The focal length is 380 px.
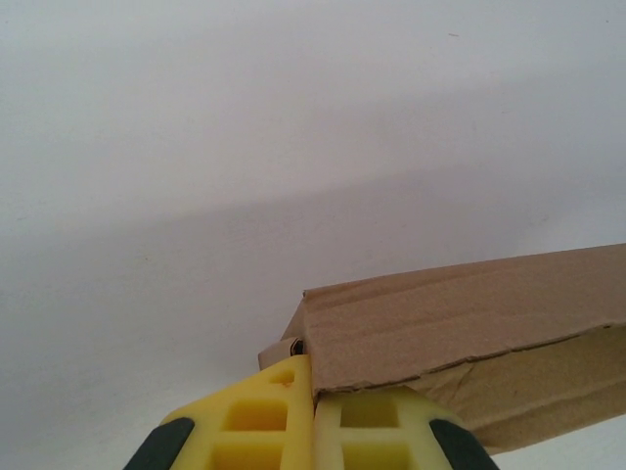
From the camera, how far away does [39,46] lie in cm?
21.0

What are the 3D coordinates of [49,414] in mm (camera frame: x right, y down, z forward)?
(-111, 77, 162)

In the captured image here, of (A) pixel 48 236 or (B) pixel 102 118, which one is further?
(B) pixel 102 118

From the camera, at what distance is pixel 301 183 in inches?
8.56

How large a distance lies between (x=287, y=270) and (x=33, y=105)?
0.159m

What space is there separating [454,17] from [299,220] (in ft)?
0.668

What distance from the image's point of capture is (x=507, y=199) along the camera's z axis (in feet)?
0.796

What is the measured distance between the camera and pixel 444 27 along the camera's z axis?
276 mm

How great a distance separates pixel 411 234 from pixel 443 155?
0.199 ft

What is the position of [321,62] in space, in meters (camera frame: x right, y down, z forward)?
(0.007, -0.111, 0.245)

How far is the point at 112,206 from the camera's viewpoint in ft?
0.633

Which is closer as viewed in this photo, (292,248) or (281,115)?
(292,248)

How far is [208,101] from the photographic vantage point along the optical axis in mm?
221

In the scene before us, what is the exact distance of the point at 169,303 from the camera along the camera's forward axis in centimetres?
18.5

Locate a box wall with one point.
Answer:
(460, 313)

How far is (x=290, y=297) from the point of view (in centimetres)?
19.7

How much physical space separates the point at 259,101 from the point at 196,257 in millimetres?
101

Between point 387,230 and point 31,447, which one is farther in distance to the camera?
point 387,230
